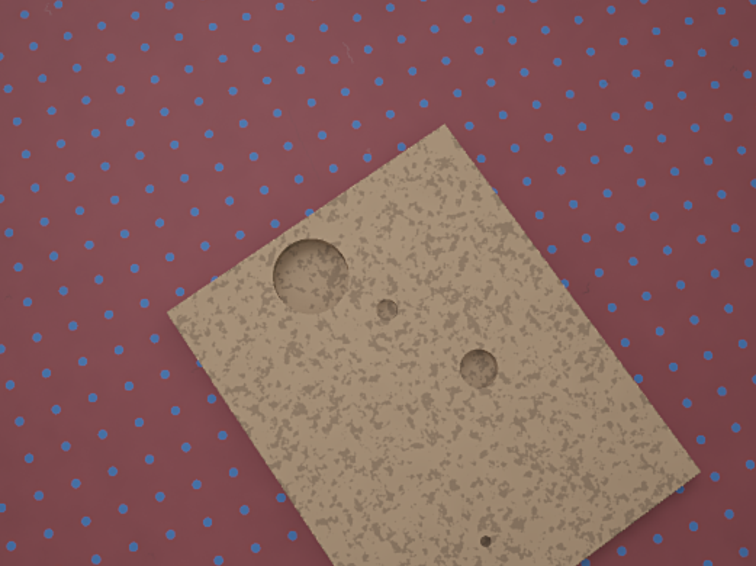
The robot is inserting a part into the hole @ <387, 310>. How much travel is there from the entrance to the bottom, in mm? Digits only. 3
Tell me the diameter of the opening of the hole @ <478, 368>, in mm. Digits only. 16
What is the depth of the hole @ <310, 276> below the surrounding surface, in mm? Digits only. 9
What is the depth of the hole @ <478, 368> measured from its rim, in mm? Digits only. 7
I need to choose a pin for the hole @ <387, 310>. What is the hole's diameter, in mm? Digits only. 9
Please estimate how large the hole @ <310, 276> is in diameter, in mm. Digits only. 33
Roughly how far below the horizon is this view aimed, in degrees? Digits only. 83
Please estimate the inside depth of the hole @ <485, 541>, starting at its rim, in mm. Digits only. 4
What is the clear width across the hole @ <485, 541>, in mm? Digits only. 5
